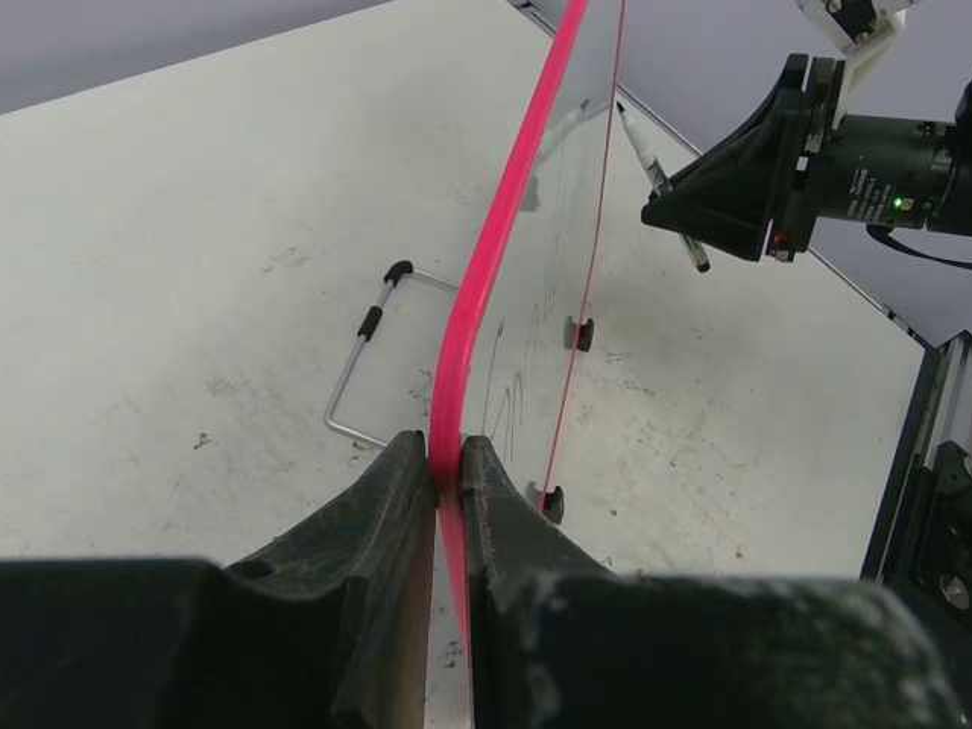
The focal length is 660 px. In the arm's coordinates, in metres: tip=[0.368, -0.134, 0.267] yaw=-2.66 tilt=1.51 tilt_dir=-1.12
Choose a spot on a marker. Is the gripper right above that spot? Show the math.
Marker: at (661, 178)
Going straight down, the gripper lands at: (281, 664)
Error right in the image ≈ 0.170 m
Error up in the image ≈ 0.274 m
Image right, in the arm's axes = (cos(yaw), sin(yaw)) = (cos(-2.66), sin(-2.66)) = (-0.886, -0.463)
Image up, in the arm's axes = (-sin(yaw), cos(yaw)) = (0.463, -0.886)
Move = error right · image right + error up · image up = 0.170 · (-0.886, -0.463) + 0.274 · (0.463, -0.886) = (-0.024, -0.321) m
New position = tip + move = (0.368, -0.134) + (-0.024, -0.321) = (0.344, -0.455) m
Distance to move = √((-0.024)² + (-0.321)²) = 0.322 m
Lined up (within 0.02 m)? 0.322 ≥ 0.02, so no
